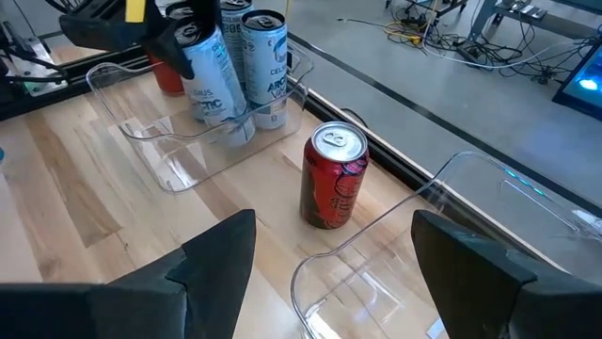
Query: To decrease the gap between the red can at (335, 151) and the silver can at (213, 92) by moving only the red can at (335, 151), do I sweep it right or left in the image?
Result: left
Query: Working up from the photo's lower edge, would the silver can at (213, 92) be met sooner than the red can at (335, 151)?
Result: no
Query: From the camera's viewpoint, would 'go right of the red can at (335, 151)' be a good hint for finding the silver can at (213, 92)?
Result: no
